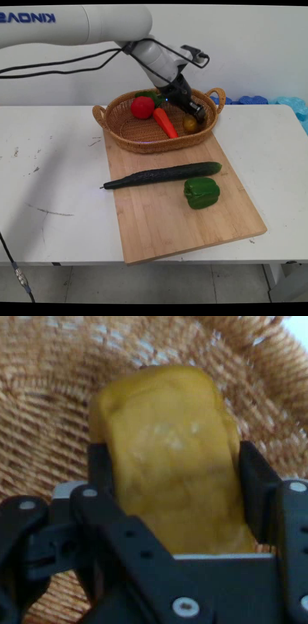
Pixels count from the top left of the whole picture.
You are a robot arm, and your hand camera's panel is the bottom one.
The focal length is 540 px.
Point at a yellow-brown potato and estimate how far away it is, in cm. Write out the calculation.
Pixel: (173, 454)
Edge pixels: (114, 474), (238, 453)
Span in pixels = √((238 - 114)² + (474 - 453)²) = 126 px
Actual span ≈ 4.3 cm
Depth = focal length × actual span / span in pixels = 540 × 4.3 / 126 = 18.4 cm
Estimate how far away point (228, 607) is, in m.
0.10
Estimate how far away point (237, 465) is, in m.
0.18
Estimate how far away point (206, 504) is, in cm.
17.1
